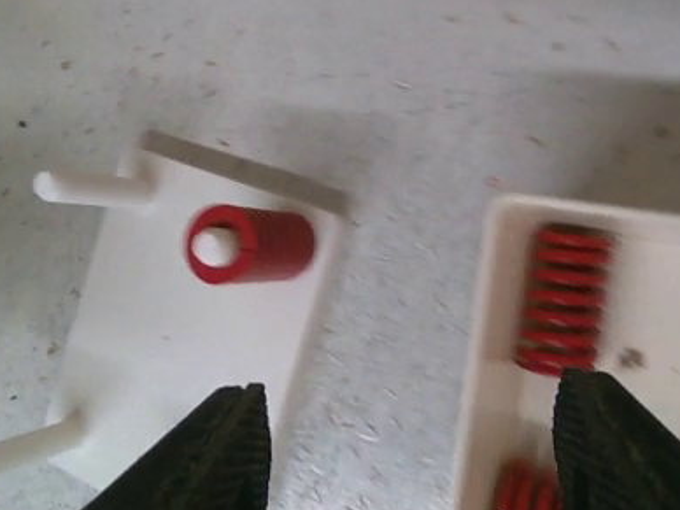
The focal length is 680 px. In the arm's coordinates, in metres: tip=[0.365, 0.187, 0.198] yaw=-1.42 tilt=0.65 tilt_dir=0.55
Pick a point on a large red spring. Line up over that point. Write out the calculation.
Large red spring: at (563, 311)
Where the gripper would land: (530, 320)
Gap right in the picture ≈ 0.012 m
Gap up in the picture ≈ 0.003 m
Picture right, in the arm's axes = (cos(yaw), sin(yaw)) = (cos(-1.42), sin(-1.42)) = (0.150, -0.989)
Picture up, in the arm's axes = (-sin(yaw), cos(yaw)) = (0.989, 0.150)
Move = gap right × picture right + gap up × picture up = 0.012 × (0.150, -0.989) + 0.003 × (0.989, 0.150) = (0.005, -0.011) m
Goal = tip + move = (0.365, 0.187) + (0.005, -0.011) = (0.370, 0.176) m
Distance to move = √(0.005² + (-0.011)²) = 0.012 m
Lined up before moving (within 0.02 m)? 0.012 < 0.02, so yes
